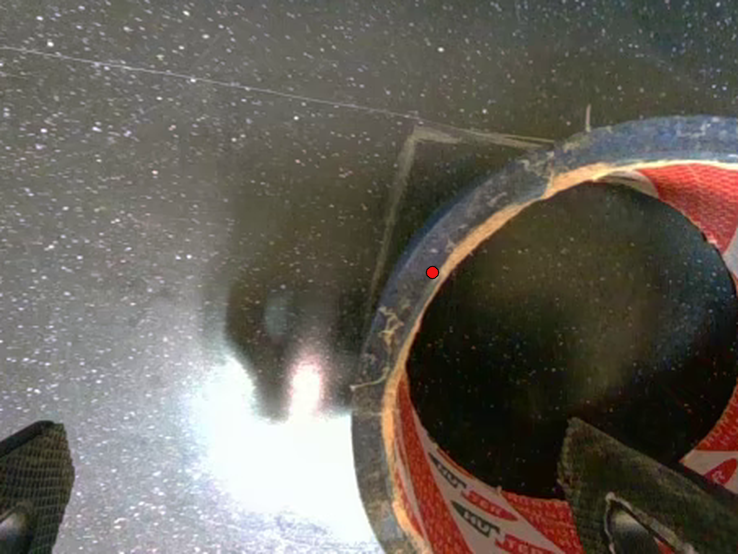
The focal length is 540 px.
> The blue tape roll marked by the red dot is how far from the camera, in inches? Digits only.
3.2
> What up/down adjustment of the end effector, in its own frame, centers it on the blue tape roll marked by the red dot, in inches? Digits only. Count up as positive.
+1.4
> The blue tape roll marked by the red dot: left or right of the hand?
right
